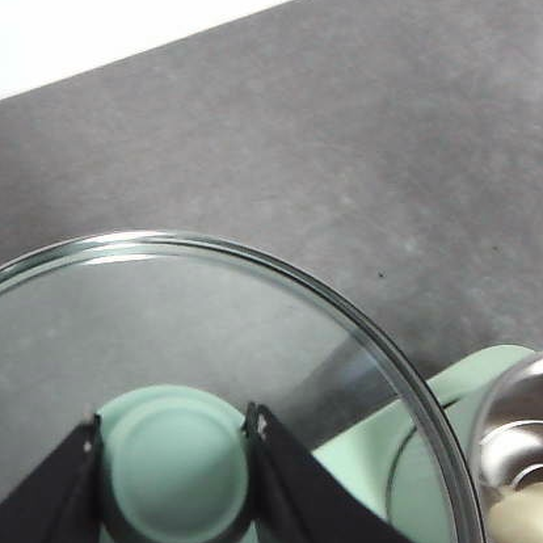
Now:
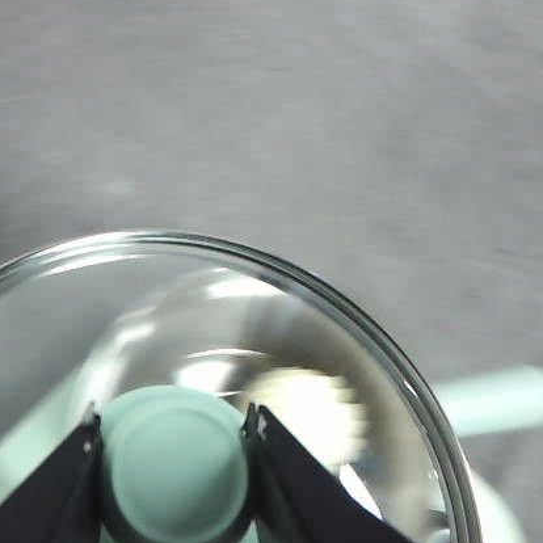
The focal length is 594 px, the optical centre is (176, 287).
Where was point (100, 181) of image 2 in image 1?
[393, 235]
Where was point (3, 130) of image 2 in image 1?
[312, 170]
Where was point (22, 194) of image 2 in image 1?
[323, 231]
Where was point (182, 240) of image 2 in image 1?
moved
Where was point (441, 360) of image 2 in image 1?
out of view
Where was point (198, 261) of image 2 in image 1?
moved
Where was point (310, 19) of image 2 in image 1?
out of view
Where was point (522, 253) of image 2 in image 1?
out of view
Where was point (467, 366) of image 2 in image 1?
out of view
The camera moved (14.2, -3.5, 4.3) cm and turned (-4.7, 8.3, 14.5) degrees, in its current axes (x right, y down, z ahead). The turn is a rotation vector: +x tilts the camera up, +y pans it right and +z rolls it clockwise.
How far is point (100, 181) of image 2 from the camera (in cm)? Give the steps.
Match in image 1: (393, 235)
Lens distortion: small
Without the rotation = (393, 235) rotated by (4.7, -8.3, -14.5) degrees = (278, 148)
Disparity in x = 278 - 100 = 178 px
Pixels from centre = 278 - 176 = 102 px
Depth = (focal length * move right - pixels from centre * move ahead) / disparity = (594 * 14.2 - 102 * 4.3) / 178 = (8434.8 - 438.6) / 178 = 7996.2 / 178 = 44.9 cm
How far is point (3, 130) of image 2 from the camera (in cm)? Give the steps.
Match in image 1: (312, 170)
Lens distortion: small
Without the rotation = (312, 170) rotated by (4.7, -8.3, -14.5) degrees = (187, 102)
Disparity in x = 187 - 3 = 184 px
Pixels from centre = 187 - 176 = 11 px
Depth = (focal length * move right - pixels from centre * move ahead) / disparity = (594 * 14.2 - 11 * 4.3) / 184 = (8434.8 - 47.3) / 184 = 8387.5 / 184 = 45.6 cm
